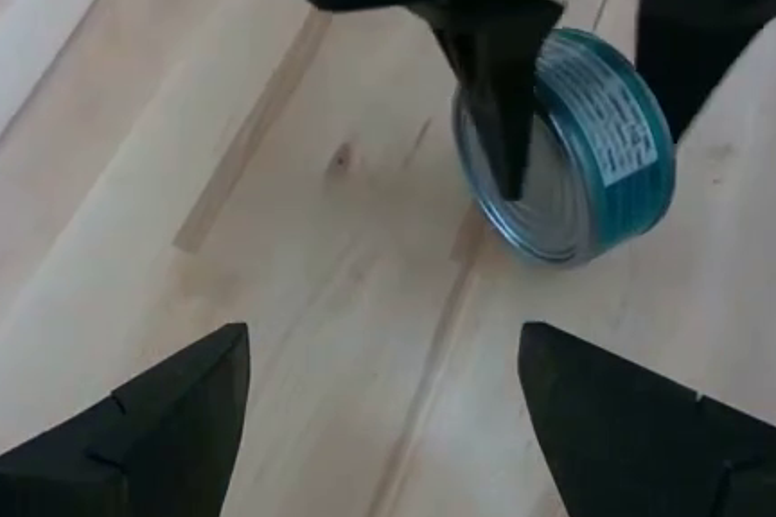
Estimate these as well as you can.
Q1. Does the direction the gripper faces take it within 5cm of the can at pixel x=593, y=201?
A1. no

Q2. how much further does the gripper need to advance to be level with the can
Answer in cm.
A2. 7.9cm

